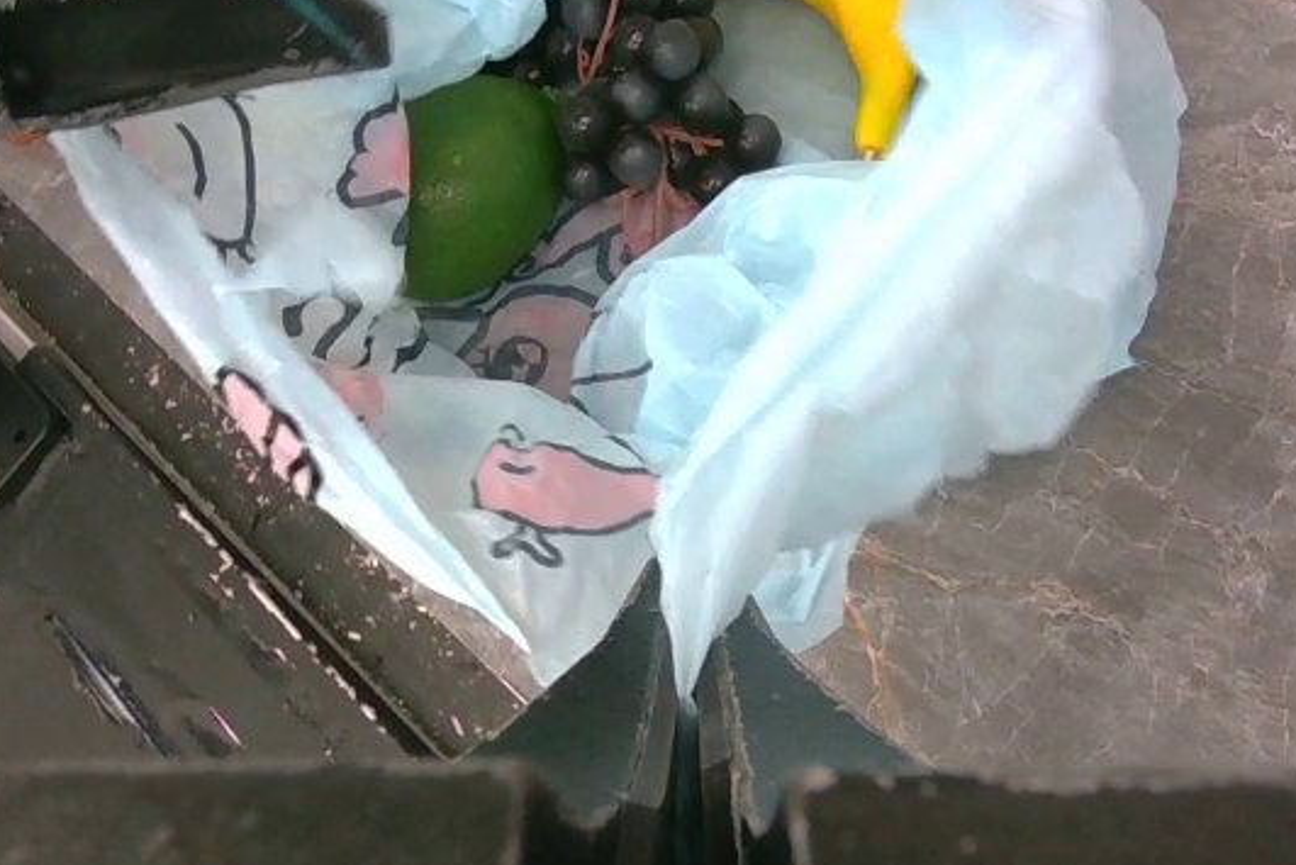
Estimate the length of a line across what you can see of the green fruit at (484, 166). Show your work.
True span ≈ 6.9 cm
Edge pixels: (484, 74), (484, 291)
Span in the image = 291 - 74 = 217 px
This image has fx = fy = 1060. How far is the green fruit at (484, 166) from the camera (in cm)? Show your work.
Depth = focal length × true span / span in the image = 1060 × 6.9 / 217 = 33.7 cm
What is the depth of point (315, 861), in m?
0.032
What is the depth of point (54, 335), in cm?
44.6
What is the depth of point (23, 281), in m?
0.461
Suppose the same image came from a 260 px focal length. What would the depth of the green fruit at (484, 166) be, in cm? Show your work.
Depth = focal length × true span / span in the image = 260 × 6.9 / 217 = 8.3 cm
